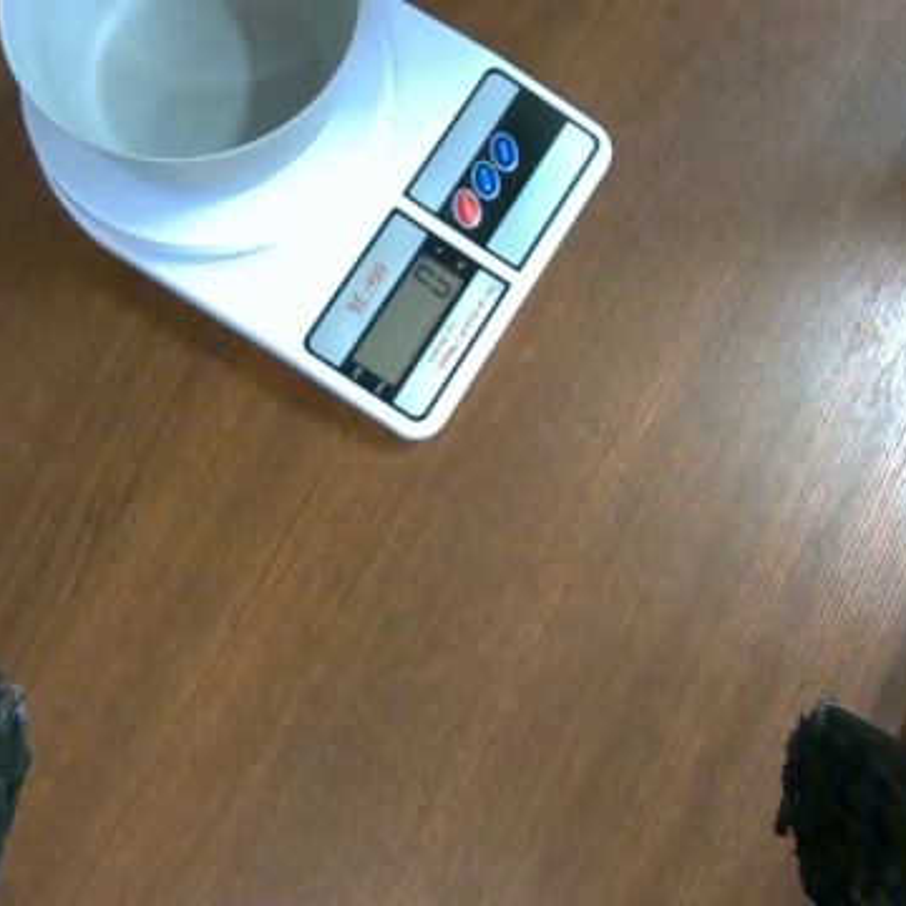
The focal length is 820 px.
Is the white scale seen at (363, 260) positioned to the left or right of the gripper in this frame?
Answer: left
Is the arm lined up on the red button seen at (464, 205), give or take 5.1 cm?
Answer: yes
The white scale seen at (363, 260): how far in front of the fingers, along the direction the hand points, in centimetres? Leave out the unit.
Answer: 25.1
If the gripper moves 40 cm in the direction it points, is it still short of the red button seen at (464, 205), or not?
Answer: no
